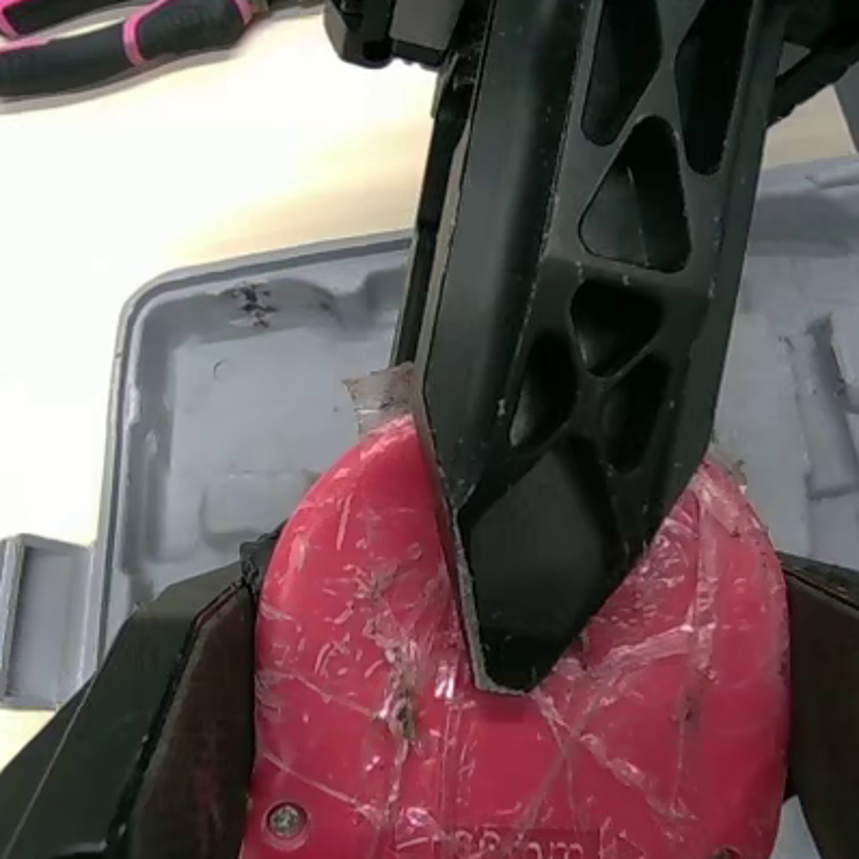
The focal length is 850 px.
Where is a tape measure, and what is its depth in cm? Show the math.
Pixel: (396, 734)
Edge pixels: (258, 666), (791, 709)
Size in pixels = √((791 - 258)² + (709 - 666)²) = 535 px
True size ≈ 5.5 cm
Distance = focal length × true size / size in pixels = 850 × 5.5 / 535 = 8.7 cm
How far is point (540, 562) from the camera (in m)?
0.074
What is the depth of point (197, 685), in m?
0.073
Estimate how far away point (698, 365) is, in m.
0.073
